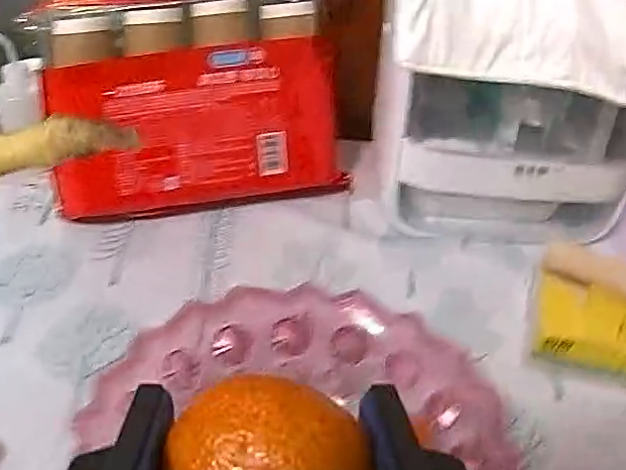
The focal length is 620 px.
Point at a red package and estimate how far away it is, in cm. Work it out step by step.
Location: (226, 121)
Edge pixels: (183, 49), (204, 204)
Apparent span = √((204 - 183)² + (204 - 49)²) = 156 px
Actual span ≈ 15.2 cm
Distance = focal length · actual span / apparent span = 620 · 15.2 / 156 = 60.4 cm
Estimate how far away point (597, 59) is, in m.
0.420
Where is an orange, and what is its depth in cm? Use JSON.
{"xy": [265, 467], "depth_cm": 9.4}
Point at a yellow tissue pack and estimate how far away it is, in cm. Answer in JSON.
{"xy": [591, 326], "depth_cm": 43.8}
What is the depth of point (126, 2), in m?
0.551
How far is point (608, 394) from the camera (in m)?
0.447
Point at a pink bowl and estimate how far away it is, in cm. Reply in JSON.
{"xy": [350, 344], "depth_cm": 44.6}
